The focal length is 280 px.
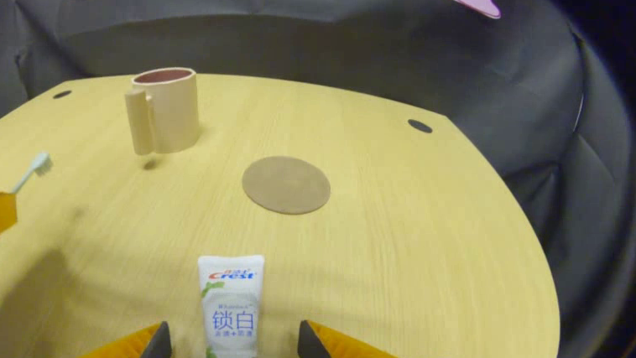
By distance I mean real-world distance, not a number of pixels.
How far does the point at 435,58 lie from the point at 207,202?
0.613 metres

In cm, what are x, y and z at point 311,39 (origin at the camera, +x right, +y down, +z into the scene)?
(1.1, -34.9, 52.6)

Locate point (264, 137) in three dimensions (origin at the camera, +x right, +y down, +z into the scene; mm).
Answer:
(-68, -63, 347)

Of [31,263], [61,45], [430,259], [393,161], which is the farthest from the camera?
[61,45]

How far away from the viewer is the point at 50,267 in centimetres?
12.3

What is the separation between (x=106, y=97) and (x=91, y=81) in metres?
0.217

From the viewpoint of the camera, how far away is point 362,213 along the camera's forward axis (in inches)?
10.46

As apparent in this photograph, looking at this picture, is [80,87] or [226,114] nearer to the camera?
[226,114]

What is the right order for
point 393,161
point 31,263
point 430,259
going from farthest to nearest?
point 393,161 → point 430,259 → point 31,263

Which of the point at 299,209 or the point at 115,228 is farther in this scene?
the point at 299,209

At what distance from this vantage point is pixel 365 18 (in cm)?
49.1

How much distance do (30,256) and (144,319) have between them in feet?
0.452

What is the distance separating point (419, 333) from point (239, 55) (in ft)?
2.097

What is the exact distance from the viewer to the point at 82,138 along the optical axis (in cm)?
27.1

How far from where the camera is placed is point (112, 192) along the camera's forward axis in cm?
20.9

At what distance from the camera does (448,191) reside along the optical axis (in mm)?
345

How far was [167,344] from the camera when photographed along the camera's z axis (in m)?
0.106

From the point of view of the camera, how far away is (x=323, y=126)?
410 mm

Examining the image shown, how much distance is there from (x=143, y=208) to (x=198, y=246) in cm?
7.3

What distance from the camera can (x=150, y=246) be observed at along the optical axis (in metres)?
0.174

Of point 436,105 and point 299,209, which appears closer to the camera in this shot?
point 299,209

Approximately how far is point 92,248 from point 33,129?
379 millimetres

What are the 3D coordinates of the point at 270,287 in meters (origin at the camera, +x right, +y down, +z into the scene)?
(-0.030, 0.088, 0.175)
